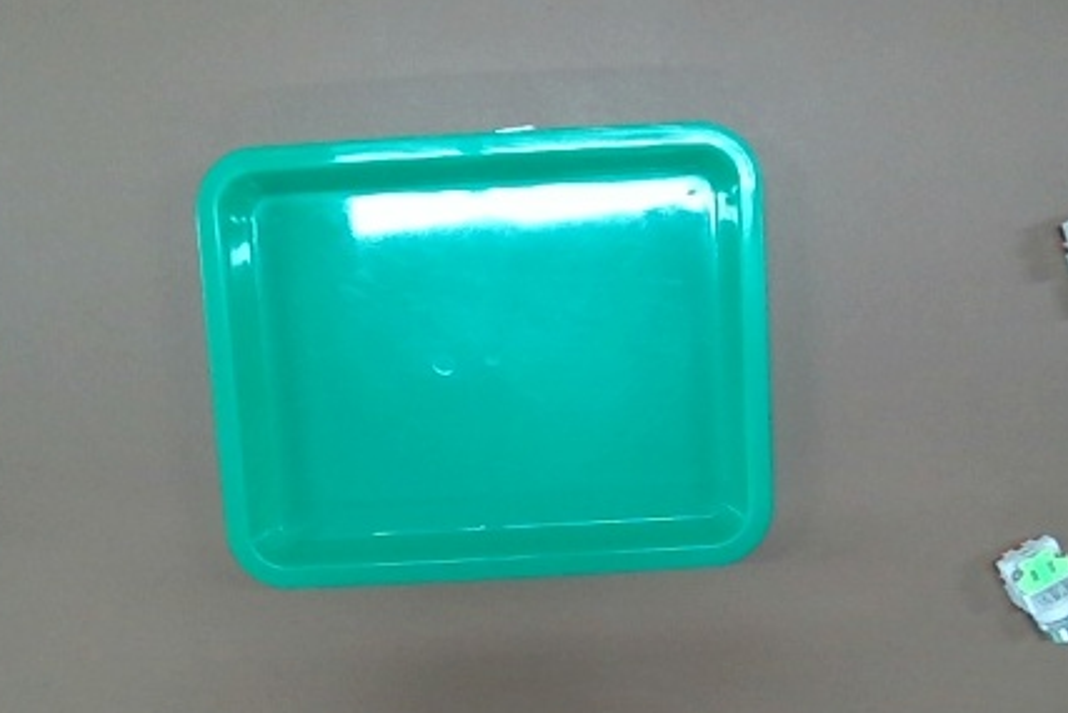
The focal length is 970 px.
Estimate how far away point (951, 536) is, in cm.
62.7
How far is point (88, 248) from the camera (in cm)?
59.8
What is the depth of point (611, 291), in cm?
60.2
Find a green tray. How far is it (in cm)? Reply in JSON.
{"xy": [488, 346], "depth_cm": 60.6}
